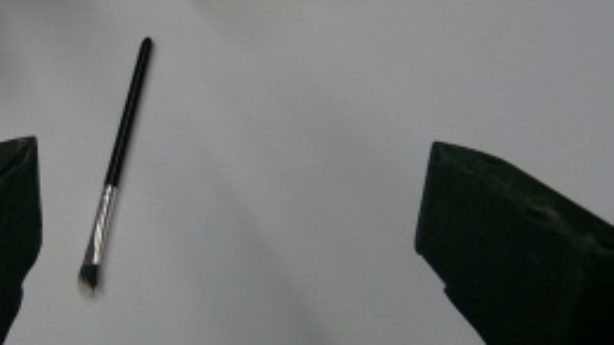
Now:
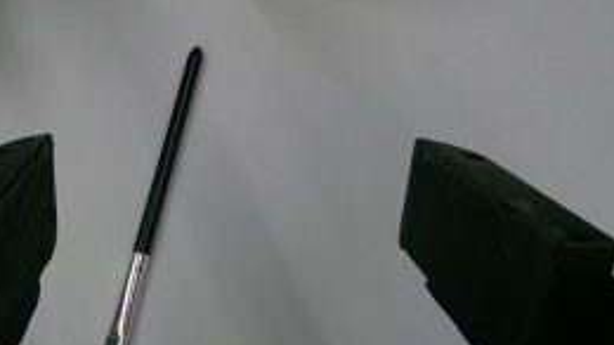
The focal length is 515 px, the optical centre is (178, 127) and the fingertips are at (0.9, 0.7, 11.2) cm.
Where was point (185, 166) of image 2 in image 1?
[140, 139]
